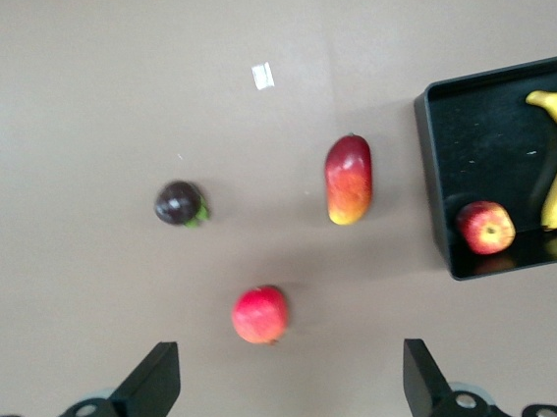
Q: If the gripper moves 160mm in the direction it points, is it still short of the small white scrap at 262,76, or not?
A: yes
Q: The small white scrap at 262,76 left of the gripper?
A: yes
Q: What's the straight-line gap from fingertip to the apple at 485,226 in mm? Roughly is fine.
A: approx. 404mm
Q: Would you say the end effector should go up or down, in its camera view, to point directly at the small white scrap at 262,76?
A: up
